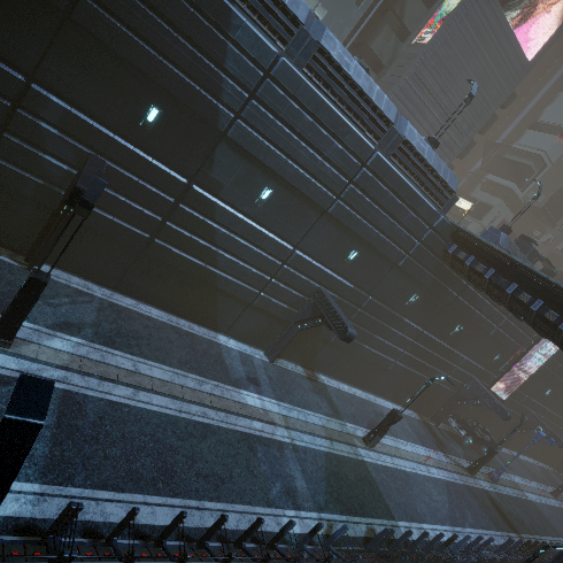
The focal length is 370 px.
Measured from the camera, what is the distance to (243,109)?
1379 cm

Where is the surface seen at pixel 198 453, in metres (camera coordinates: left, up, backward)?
(2.70, -5.51, -12.55)

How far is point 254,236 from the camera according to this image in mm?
16772

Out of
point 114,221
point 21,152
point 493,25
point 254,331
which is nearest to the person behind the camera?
point 21,152

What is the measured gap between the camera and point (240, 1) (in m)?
12.1

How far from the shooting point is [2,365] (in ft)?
34.2

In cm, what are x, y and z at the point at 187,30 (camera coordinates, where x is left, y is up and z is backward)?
(315, 848, -1172)

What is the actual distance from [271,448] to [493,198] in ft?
156

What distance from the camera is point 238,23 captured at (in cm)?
1202

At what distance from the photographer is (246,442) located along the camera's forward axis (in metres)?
14.4

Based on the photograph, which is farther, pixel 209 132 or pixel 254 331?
pixel 254 331

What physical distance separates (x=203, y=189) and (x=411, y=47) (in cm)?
2270

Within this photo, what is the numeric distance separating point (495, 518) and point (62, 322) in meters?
26.9

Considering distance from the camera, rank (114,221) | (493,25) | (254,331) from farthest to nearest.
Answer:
(493,25) → (254,331) → (114,221)

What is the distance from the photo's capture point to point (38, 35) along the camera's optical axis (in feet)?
35.6

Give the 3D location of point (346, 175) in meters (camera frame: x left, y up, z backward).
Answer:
(-3.01, 4.96, -16.56)

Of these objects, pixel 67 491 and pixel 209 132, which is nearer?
pixel 67 491

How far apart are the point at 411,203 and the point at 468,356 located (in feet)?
52.4

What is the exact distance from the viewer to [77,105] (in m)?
12.2

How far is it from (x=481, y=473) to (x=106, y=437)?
2845cm

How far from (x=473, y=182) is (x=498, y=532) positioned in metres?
43.7

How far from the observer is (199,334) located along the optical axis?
59.3 ft

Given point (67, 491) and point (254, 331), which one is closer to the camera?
point (67, 491)
